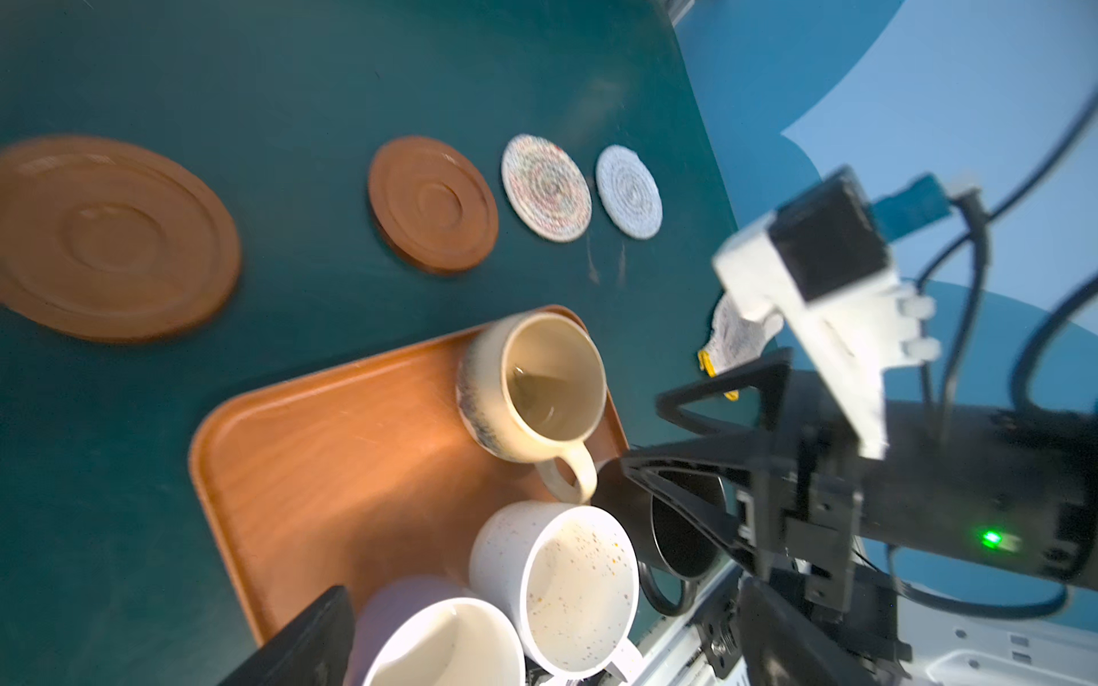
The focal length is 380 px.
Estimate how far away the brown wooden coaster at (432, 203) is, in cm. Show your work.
Actual size ≈ 11.2 cm
Edges: (414, 136), (451, 274)
Size in pixels = √((451 - 414)² + (274 - 136)²) = 143 px
Distance = focal length · actual size / size in pixels = 380 · 11.2 / 143 = 29.8 cm
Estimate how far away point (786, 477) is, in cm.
15.4
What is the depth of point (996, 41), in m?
0.401
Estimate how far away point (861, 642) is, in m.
0.328
